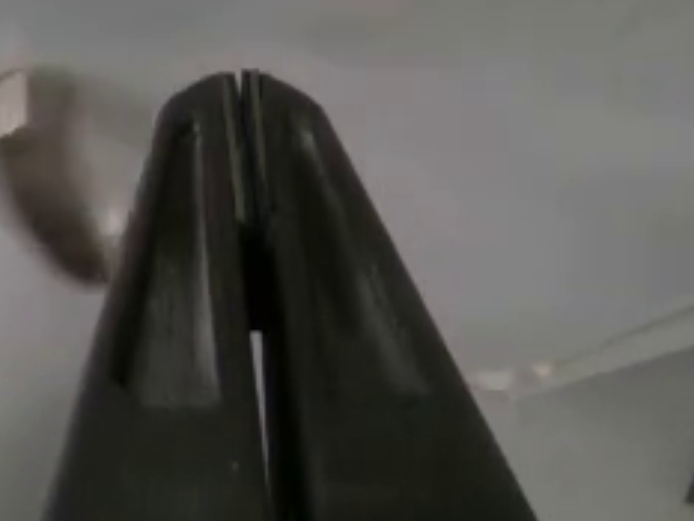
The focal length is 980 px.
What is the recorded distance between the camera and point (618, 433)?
87.2 centimetres

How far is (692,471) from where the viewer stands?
2.857 ft

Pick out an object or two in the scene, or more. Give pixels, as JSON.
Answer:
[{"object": "handle", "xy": [34, 141]}]

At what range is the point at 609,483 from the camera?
86.2cm

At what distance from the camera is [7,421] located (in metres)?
0.85
